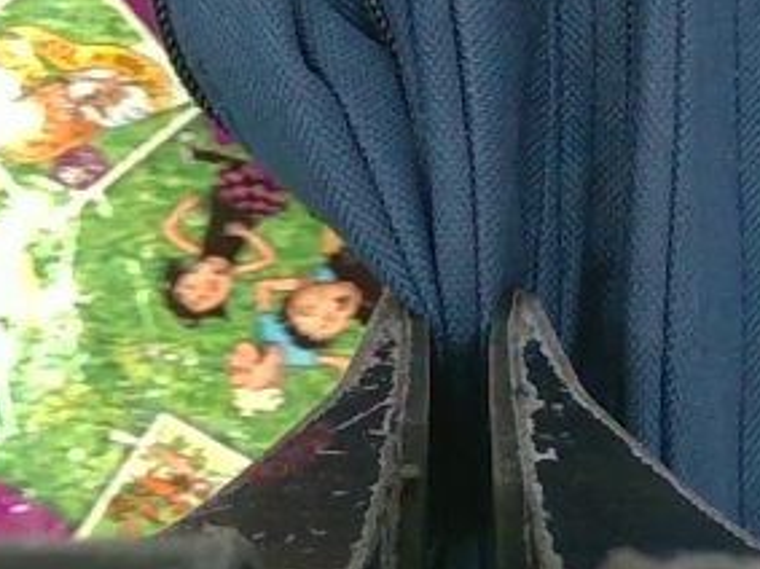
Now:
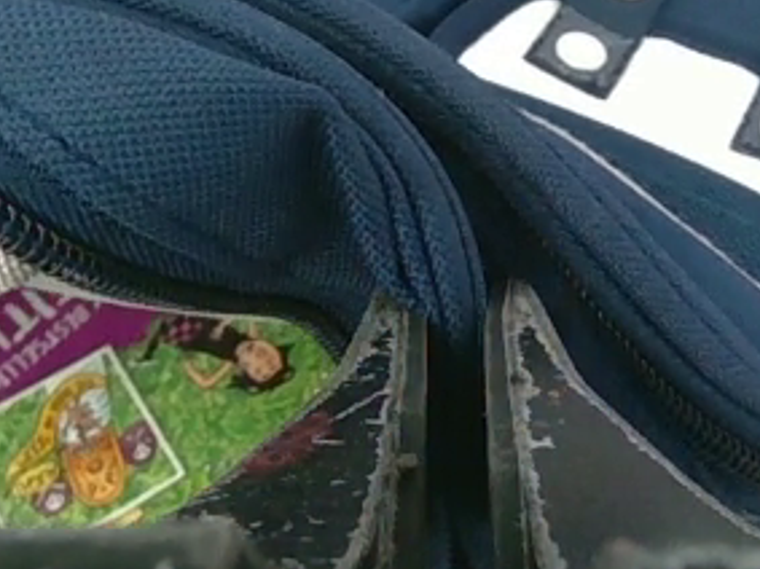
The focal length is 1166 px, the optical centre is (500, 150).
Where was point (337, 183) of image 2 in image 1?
moved
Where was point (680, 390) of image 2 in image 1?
moved
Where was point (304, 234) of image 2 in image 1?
moved
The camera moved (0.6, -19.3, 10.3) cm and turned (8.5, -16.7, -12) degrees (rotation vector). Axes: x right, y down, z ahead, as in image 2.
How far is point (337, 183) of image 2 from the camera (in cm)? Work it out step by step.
Same point in image 1: it moved, so can't triangulate
Depth ≈ 13.4 cm
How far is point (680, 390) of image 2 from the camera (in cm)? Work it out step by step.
Same point in image 1: it moved, so can't triangulate
Depth ≈ 14.2 cm
